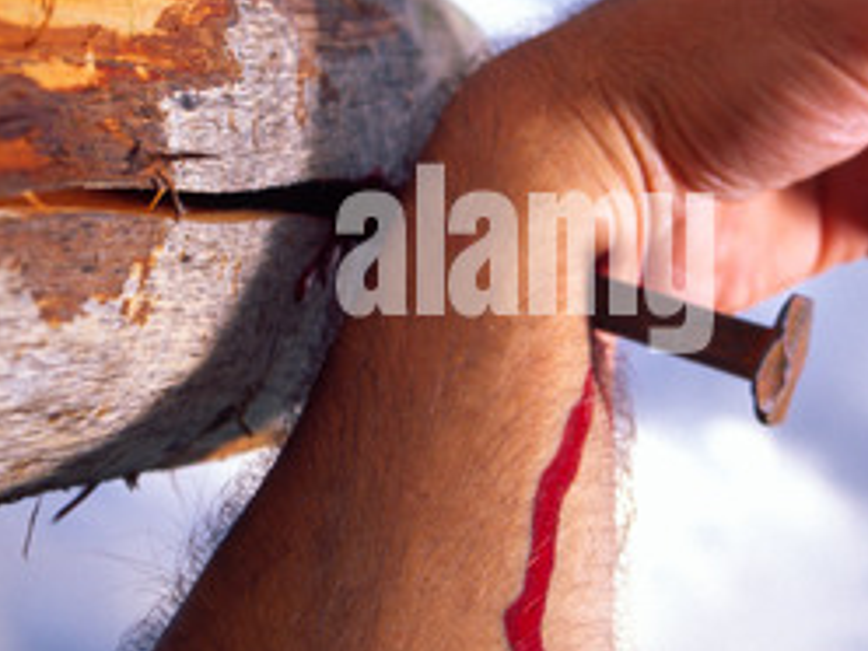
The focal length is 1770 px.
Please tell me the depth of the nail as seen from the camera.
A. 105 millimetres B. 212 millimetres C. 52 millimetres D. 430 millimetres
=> D.
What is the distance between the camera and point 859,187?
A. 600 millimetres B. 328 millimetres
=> A.
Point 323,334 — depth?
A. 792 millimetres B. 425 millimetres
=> B.
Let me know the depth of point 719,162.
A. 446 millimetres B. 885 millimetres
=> A.
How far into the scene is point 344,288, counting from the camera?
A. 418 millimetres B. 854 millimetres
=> A.
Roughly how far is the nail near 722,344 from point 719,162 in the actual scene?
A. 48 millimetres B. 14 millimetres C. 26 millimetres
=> A.
